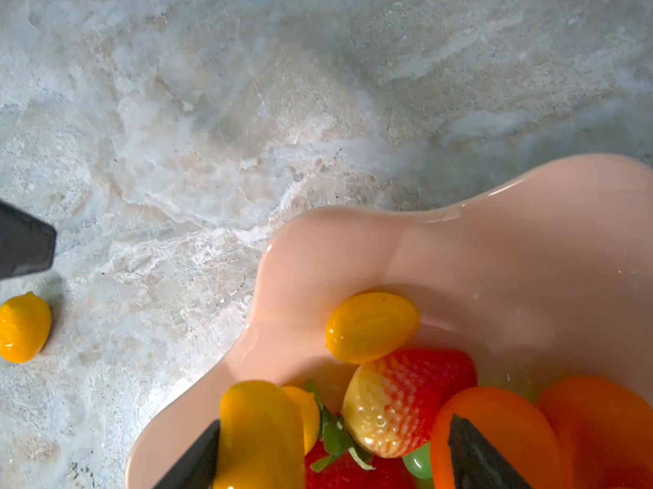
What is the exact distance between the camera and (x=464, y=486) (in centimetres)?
8.5

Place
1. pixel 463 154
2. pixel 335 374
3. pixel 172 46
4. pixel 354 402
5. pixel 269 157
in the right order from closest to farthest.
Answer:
pixel 354 402, pixel 335 374, pixel 463 154, pixel 269 157, pixel 172 46

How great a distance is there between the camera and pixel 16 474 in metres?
0.20

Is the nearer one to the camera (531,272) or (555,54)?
(531,272)

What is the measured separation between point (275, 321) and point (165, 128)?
0.468 ft

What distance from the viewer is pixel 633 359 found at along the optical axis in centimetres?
11.7

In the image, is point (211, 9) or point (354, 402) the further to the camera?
point (211, 9)

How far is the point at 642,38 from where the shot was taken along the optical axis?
0.507 ft

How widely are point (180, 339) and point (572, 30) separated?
0.26 metres

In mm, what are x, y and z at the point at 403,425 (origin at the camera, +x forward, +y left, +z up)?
(119, -30, -65)

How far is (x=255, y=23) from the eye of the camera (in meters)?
0.20

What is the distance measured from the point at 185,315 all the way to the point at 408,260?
0.434 feet

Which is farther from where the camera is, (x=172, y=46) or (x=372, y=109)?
(x=172, y=46)

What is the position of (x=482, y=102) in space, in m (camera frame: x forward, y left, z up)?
(0.166, -0.080, 0.068)

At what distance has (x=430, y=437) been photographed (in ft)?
0.40

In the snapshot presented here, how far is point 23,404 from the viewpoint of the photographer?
20.2 cm

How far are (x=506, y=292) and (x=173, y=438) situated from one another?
0.14 metres

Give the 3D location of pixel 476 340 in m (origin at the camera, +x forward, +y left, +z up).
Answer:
(0.140, -0.067, -0.040)

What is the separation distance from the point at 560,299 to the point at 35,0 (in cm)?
36.0

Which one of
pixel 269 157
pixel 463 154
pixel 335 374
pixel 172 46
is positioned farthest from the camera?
pixel 172 46

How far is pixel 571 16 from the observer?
16.2 cm

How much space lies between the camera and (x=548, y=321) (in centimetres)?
12.8

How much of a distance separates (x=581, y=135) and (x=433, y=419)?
0.473ft
